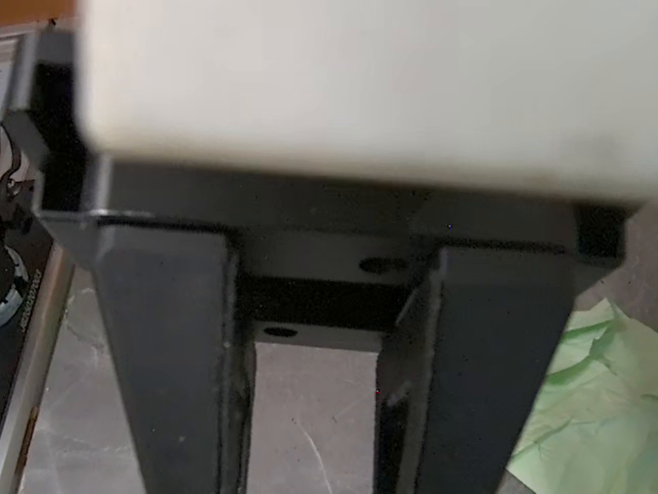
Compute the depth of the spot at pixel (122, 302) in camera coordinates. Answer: Its depth is about 9.7 centimeters.
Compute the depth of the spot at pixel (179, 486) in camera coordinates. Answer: Its depth is about 9.7 centimeters.
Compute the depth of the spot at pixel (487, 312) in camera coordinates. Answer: Its depth is about 9.7 centimeters.
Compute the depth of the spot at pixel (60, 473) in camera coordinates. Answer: Its depth is about 34.9 centimeters.
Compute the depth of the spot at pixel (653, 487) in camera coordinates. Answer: Its depth is about 28.9 centimeters.
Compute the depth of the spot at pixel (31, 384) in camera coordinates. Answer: Its depth is about 39.2 centimeters.
